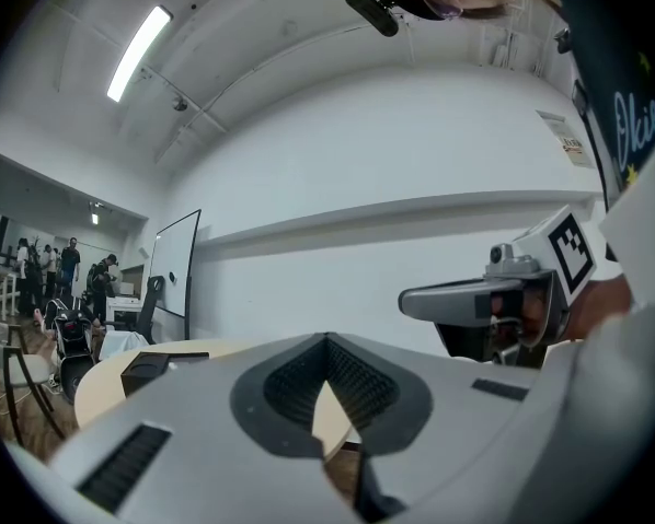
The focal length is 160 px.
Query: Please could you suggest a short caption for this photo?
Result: Gripper's-eye view of a white-walled room
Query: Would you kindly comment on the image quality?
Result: The picture has strong fisheye distortion with dark corners, and the nearest parts at the lower right are blurry.
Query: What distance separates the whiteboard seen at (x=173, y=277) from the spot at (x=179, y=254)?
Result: 20.9 cm
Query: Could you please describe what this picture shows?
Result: A wide-angle view from a gripper shows its grey body and dark jaws in front of a round table, with a second device carrying a black-and-white marker on the right, and a whiteboard and several people further back in a white-walled room.
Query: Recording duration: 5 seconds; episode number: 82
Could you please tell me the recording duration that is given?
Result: 5 seconds
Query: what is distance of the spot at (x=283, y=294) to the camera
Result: 105.2 cm
